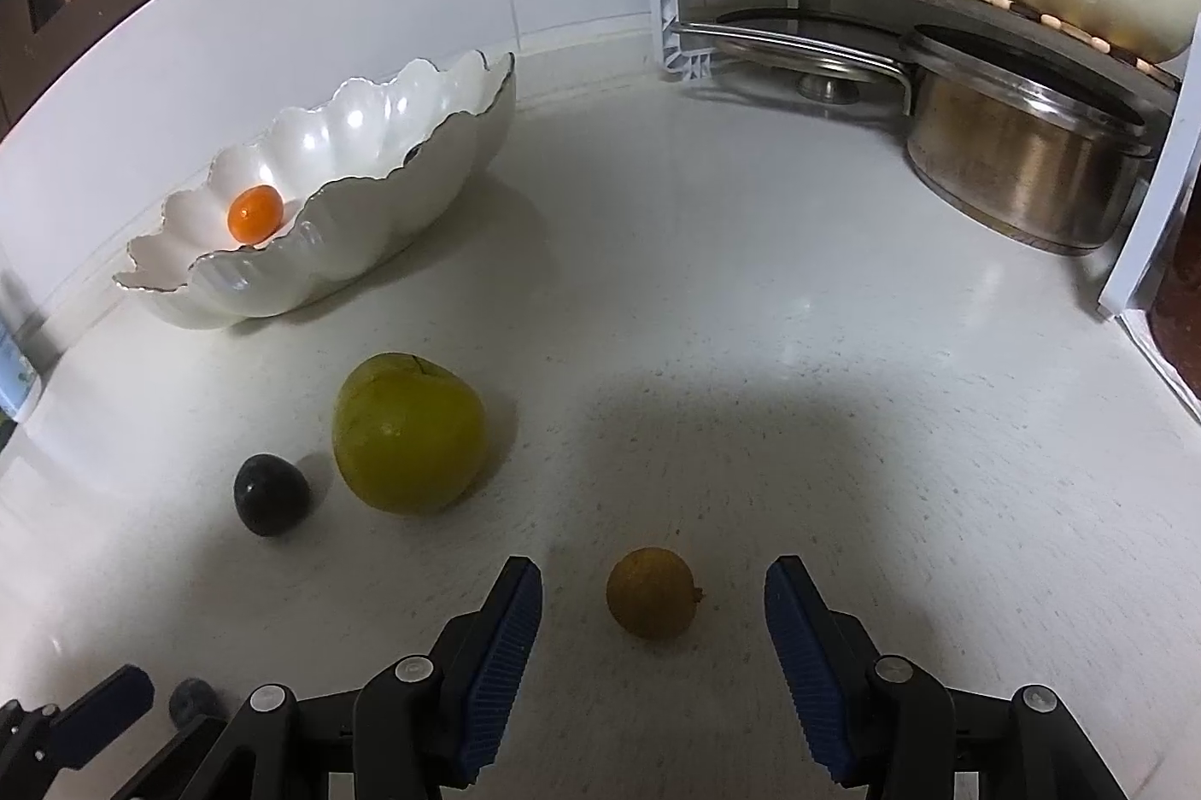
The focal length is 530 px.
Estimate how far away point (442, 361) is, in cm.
19.9
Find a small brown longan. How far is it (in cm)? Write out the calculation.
Position in the image: (651, 593)
Edges: (623, 558), (684, 633)
Apparent size = sqrt((684 - 623)^2 + (633 - 558)^2) = 97 px
Actual size ≈ 2.4 cm
Distance from the camera = focal length * actual size / apparent size = 530 * 2.4 / 97 = 13.1 cm
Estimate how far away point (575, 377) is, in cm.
18.8
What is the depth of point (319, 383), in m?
0.198
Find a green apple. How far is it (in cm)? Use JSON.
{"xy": [409, 431], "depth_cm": 12.8}
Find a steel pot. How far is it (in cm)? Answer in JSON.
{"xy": [1022, 173], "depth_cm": 20.4}
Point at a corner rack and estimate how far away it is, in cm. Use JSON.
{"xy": [689, 11], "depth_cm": 35.7}
